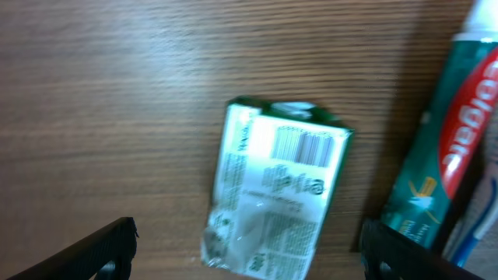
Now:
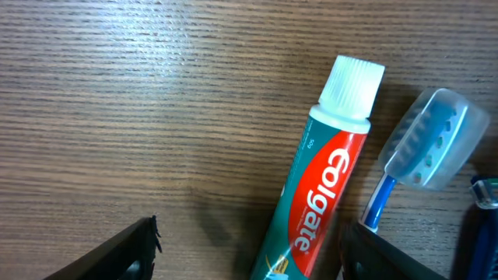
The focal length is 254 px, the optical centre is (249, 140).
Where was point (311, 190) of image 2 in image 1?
[464, 107]
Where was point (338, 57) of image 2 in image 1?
out of view
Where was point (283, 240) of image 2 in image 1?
[431, 162]
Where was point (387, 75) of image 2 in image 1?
out of view
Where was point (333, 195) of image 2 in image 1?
[489, 106]
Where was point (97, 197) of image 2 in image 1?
hidden
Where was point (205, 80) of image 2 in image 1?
[347, 28]
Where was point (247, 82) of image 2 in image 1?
[384, 26]
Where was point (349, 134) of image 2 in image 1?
out of view
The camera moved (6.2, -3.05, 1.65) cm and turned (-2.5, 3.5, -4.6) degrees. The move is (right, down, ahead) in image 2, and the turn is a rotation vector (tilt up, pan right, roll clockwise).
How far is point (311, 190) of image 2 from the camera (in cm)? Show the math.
In image 1: (464, 107)
Lens distortion: small
With the camera's turn undone = (464, 107) rotated by (2.5, -3.5, 4.6) degrees = (442, 114)
Disparity in x = 442 - 311 = 131 px
Pixels from centre = 442 - 249 = 193 px
Depth = (focal length × move right - pixels from centre × move ahead) / disparity = (254 × 6.2 - 193 × 1.65) / 131 = (1574.8 - 318.45) / 131 = 1256.35 / 131 = 9.6 cm
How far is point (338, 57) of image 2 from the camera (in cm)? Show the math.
In image 1: out of view, so can't triangulate
Estimated depth ≈ 8.5 cm
